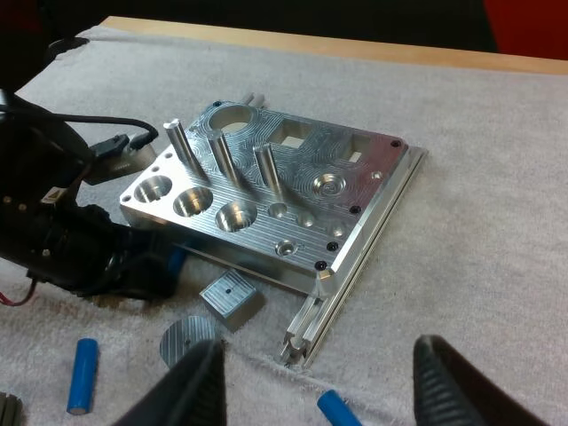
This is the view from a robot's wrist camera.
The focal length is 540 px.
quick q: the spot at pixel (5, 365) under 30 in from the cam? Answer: Yes.
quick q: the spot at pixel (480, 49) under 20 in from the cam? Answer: No.
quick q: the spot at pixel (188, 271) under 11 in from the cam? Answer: No.
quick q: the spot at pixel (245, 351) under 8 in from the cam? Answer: No.
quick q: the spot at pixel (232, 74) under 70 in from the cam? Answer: Yes.
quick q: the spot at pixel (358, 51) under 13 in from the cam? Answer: No.
